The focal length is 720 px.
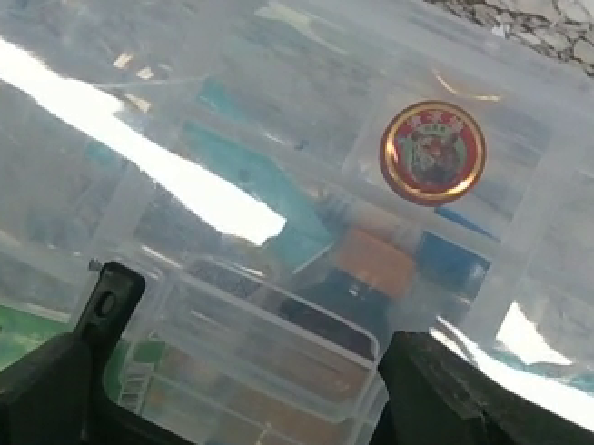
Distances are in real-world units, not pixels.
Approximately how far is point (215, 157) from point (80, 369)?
0.181ft

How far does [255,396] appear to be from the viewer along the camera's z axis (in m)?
0.16

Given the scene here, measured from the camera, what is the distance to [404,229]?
163 millimetres

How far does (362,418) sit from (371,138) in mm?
62

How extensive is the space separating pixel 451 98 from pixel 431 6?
14.2cm

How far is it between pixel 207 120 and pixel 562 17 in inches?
7.47

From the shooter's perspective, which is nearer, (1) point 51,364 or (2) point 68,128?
(1) point 51,364

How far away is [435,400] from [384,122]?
0.07 meters

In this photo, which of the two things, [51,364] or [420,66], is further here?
[420,66]

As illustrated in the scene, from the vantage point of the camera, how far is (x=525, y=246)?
0.531 feet

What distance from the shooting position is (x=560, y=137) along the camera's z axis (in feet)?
0.53

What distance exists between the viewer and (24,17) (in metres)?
0.16

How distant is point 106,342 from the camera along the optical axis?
153mm

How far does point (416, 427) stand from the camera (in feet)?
0.41

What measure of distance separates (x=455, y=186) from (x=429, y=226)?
0.035 ft

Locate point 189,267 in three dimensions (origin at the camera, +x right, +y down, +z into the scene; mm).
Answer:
(-24, 10, 160)

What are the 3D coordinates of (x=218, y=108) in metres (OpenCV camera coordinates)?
(-0.018, -0.026, 0.162)

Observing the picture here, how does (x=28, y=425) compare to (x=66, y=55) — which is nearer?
(x=28, y=425)

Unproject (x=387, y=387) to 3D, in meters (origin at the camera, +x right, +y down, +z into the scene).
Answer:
(0.019, 0.035, 0.149)

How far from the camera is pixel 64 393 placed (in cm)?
12.7

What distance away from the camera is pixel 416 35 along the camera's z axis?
16.4cm
